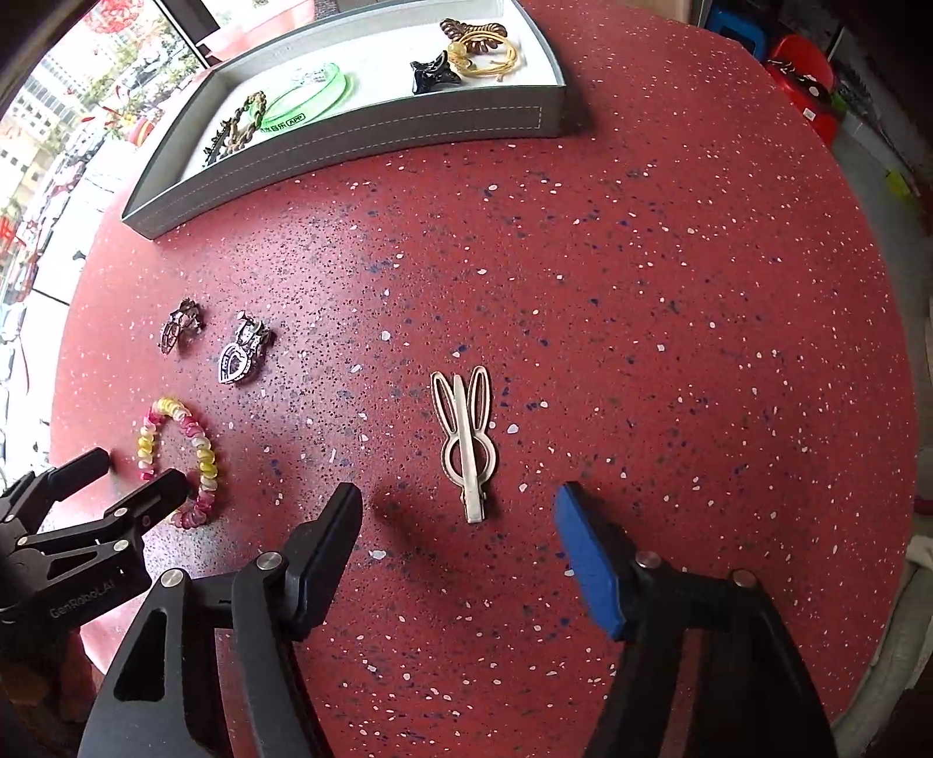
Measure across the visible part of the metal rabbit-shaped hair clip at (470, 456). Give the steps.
Physical size ≈ 5.3 cm
Opposite edges: (459, 375), (479, 521)
Size in pixels = √((479 − 459)² + (521 − 375)²) = 147 px
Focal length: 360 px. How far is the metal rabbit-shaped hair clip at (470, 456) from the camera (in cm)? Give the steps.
Depth = focal length × physical size / size in pixels = 360 × 5.3 / 147 = 13.0 cm
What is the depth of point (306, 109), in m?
0.16
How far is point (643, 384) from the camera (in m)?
0.12
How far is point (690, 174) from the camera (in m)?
0.14
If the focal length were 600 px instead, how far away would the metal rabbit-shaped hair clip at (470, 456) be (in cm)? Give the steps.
Depth = focal length × physical size / size in pixels = 600 × 5.3 / 147 = 21.6 cm
